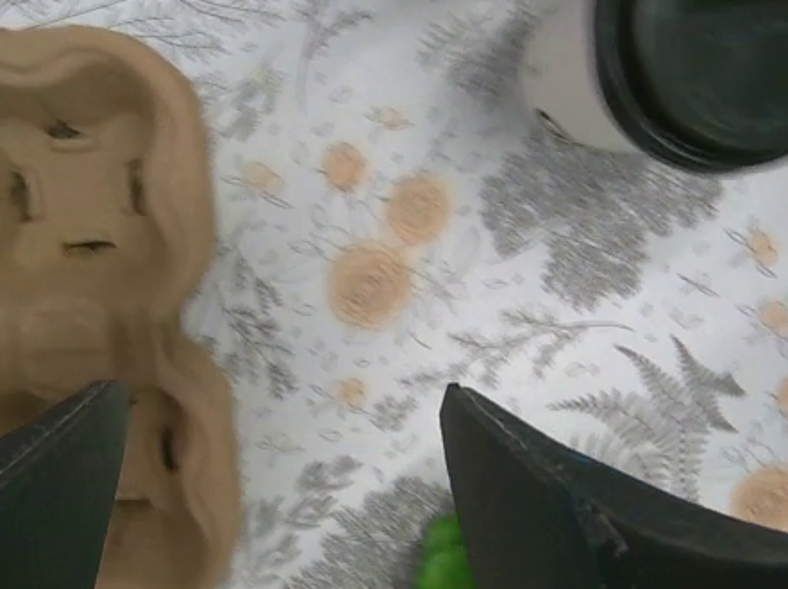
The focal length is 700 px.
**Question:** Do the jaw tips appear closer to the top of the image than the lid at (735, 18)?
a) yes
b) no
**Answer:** b

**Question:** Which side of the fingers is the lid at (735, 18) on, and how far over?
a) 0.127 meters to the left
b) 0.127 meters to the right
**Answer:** b

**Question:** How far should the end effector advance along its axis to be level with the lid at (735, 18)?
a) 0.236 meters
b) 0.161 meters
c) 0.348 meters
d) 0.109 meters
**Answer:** d

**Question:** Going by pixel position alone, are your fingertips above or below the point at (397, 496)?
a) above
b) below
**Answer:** a

